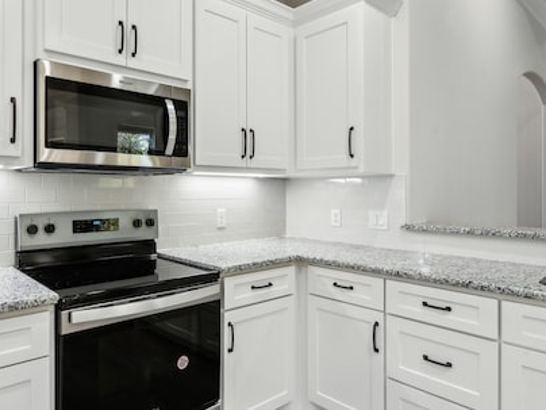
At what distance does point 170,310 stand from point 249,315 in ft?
1.72

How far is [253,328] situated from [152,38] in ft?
4.93

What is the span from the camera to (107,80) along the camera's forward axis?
170 centimetres

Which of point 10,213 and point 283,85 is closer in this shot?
point 10,213

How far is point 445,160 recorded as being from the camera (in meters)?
2.94

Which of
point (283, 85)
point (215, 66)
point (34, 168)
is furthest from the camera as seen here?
point (283, 85)

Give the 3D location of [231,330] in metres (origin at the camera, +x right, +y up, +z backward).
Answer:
(-0.21, -0.60, -2.05)

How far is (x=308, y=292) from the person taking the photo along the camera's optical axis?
2397 mm

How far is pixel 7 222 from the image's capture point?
176 cm

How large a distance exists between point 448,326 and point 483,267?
0.41 metres

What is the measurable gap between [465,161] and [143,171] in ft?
7.62

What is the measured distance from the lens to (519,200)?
5.29 meters

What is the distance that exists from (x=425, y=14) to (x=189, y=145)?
1744 mm

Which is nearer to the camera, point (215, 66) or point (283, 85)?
point (215, 66)

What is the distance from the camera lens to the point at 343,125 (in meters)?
2.50

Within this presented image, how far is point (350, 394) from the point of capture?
227 centimetres

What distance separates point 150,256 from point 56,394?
92cm

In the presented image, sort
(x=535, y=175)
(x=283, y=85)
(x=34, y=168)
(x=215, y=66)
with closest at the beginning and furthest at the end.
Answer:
(x=34, y=168), (x=215, y=66), (x=283, y=85), (x=535, y=175)

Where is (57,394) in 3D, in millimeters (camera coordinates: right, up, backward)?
(-750, -657, -1409)

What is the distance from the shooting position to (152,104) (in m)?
1.89

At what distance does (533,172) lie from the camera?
527cm

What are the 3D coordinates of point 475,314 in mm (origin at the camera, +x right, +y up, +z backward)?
(794, -434, -1860)

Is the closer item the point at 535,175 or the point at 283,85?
the point at 283,85
